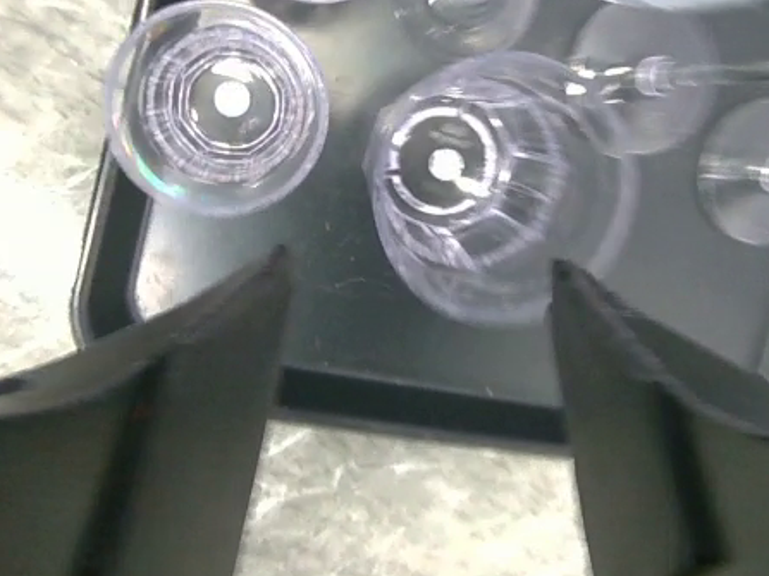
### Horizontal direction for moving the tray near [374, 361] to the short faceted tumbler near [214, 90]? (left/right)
left

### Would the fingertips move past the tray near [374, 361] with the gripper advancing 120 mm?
yes

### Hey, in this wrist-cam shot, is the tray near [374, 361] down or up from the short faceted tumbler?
down

